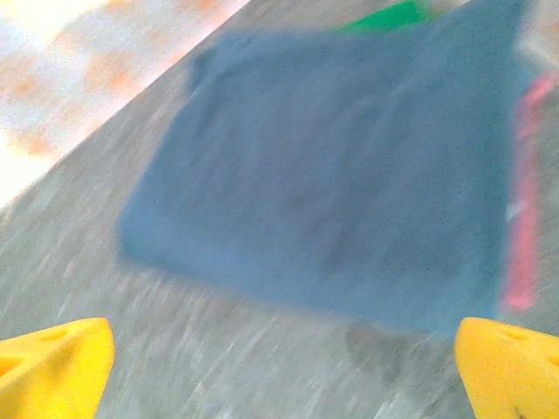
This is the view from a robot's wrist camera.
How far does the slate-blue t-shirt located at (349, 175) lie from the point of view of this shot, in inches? 8.1 inches.
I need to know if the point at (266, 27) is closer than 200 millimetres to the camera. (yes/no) No.
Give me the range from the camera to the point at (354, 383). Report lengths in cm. 24.0 centimetres.
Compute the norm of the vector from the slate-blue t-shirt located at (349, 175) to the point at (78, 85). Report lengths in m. 0.359 metres.
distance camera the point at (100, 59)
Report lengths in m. 0.383 metres.
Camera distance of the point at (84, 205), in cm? 40.2 centimetres.
